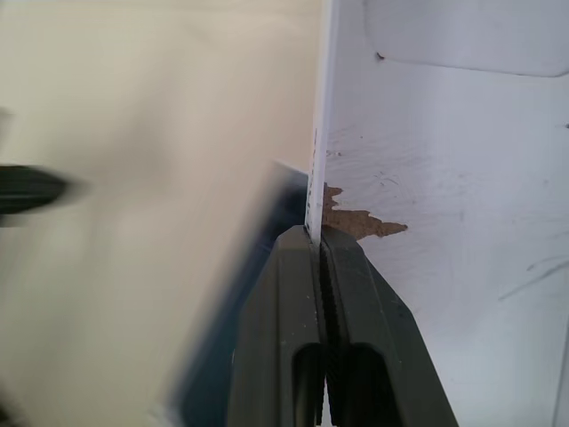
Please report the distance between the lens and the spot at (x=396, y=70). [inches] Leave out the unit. 5.3
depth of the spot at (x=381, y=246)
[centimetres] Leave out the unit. 12.8
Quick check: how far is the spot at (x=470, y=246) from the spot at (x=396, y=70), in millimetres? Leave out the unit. 73
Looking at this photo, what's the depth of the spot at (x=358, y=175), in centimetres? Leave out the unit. 12.6
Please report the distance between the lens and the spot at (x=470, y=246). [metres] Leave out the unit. 0.131
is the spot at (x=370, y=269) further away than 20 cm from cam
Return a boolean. False
